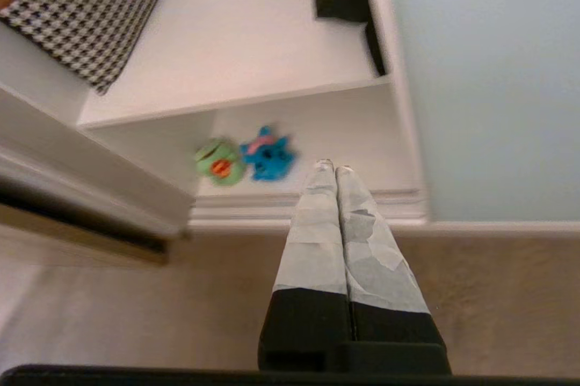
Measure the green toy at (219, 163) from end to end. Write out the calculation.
Physical size ≈ 14.0 cm
Endpoints: (210, 178), (233, 143)
Size in pixels = √((233 − 210)² + (178 − 143)²) = 42 px
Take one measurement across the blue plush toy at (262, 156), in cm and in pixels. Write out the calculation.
Physical size ≈ 12.3 cm
Endpoints: (248, 163), (285, 146)
Size in pixels = √((285 − 248)² + (163 − 146)²) = 41 px
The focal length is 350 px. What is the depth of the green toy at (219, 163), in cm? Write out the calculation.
Depth = focal length × physical size / size in pixels = 350 × 14.0 / 42 = 116.7 cm
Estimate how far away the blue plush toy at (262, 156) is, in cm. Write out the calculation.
Depth = focal length × physical size / size in pixels = 350 × 12.3 / 41 = 105.0 cm
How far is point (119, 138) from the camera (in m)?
0.91
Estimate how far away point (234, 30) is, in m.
0.69
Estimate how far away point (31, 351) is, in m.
1.30
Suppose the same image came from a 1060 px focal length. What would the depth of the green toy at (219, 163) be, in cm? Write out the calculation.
Depth = focal length × physical size / size in pixels = 1060 × 14.0 / 42 = 353.3 cm
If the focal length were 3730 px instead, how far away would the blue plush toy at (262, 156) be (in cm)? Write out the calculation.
Depth = focal length × physical size / size in pixels = 3730 × 12.3 / 41 = 1119.0 cm
